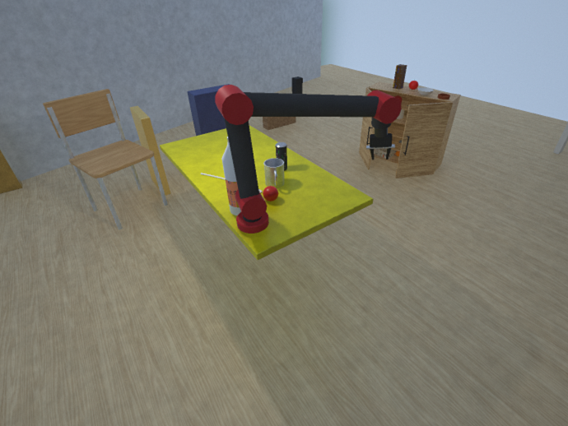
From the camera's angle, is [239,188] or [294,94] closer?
[294,94]

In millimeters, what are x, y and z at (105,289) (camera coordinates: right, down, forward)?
(-1040, 438, 1909)

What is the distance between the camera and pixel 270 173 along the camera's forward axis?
137.4 centimetres

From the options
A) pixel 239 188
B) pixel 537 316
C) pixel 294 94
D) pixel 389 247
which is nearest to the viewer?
pixel 294 94

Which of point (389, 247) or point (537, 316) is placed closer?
point (537, 316)

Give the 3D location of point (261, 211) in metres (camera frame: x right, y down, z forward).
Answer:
(-0.080, -0.008, 1.130)

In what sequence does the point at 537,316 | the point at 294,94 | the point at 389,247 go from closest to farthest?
1. the point at 294,94
2. the point at 537,316
3. the point at 389,247

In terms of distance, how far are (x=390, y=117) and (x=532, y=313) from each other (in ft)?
4.625

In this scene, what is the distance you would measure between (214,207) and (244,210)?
26.4cm

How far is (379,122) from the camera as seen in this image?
1.106 meters

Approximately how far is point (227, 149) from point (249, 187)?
16.7cm

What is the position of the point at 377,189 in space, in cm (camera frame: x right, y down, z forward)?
(80.0, -20.9, 268.1)

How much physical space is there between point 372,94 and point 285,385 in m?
1.261

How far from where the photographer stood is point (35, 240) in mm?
2289

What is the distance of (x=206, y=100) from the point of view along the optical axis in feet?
8.829

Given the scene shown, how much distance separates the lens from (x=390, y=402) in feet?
4.424

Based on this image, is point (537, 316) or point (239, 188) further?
point (537, 316)

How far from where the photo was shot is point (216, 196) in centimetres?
137.7

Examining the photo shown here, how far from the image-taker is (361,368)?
1.467m

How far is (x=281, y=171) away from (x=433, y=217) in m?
1.507

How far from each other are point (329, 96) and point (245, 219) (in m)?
0.515

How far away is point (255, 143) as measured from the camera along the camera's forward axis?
1.811 meters

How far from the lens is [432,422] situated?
128.3 centimetres
